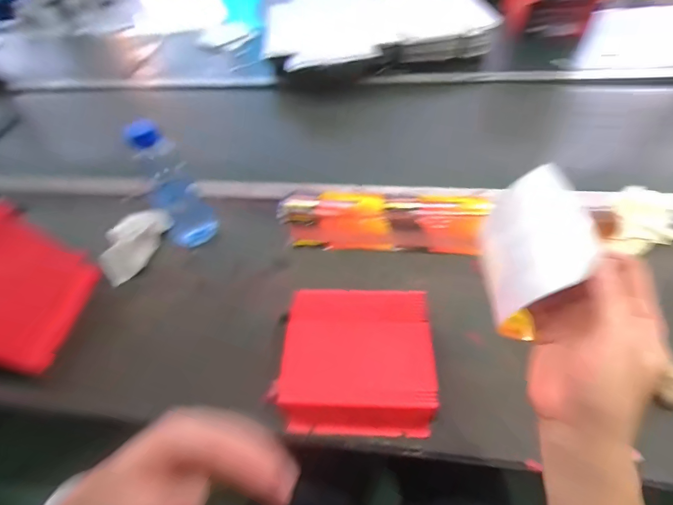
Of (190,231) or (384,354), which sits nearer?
(384,354)

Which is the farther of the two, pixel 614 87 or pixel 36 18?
pixel 36 18

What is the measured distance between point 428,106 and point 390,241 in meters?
0.555

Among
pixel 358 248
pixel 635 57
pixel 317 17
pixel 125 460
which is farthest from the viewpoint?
pixel 317 17

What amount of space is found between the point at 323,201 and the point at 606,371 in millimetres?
463

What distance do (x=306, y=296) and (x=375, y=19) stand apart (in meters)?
0.946

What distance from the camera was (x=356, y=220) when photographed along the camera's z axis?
574 millimetres

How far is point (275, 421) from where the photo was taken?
51.9 centimetres

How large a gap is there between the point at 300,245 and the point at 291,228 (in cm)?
3.3

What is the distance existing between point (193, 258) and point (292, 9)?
87.5cm

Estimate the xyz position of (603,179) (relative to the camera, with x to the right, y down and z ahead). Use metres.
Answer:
(0.760, -0.207, 0.996)

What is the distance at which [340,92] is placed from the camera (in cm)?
94.9

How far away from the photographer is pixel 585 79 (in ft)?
2.943

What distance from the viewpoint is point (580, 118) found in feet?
3.106

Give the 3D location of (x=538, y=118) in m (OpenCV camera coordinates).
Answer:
(0.558, -0.370, 0.965)

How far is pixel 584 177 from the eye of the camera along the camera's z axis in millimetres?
1010

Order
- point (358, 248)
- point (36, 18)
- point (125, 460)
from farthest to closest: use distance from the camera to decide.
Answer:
point (36, 18), point (358, 248), point (125, 460)

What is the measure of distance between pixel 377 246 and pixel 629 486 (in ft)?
1.315

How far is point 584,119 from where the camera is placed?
3.105 ft

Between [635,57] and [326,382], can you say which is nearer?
[326,382]

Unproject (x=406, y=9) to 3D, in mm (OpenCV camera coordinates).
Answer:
(202, -706, 1013)

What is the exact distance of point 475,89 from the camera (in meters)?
0.940

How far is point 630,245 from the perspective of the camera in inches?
20.97
